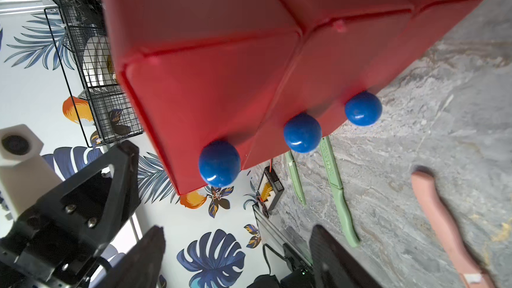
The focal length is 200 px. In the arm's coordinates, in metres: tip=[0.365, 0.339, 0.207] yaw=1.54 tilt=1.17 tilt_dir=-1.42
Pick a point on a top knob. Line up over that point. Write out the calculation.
Top knob: at (219, 162)
Going straight down, the gripper lands at: (464, 133)
Gap right in the picture: about -0.048 m
Gap up in the picture: about 0.001 m
Picture right, in the arm's axes = (cos(yaw), sin(yaw)) = (cos(1.54), sin(1.54)) = (0.031, 1.000)
Picture up, in the arm's axes = (-sin(yaw), cos(yaw)) = (-1.000, 0.031)
Move = gap right * picture right + gap up * picture up = -0.048 * (0.031, 1.000) + 0.001 * (-1.000, 0.031) = (-0.002, -0.048) m
Target = tip + move = (0.365, 0.339) + (-0.002, -0.048) = (0.363, 0.291) m
Length of the move = sqrt((-0.002)^2 + (-0.048)^2) = 0.048 m
Lined up before moving (within 0.02 m)? 0.048 >= 0.02, so no
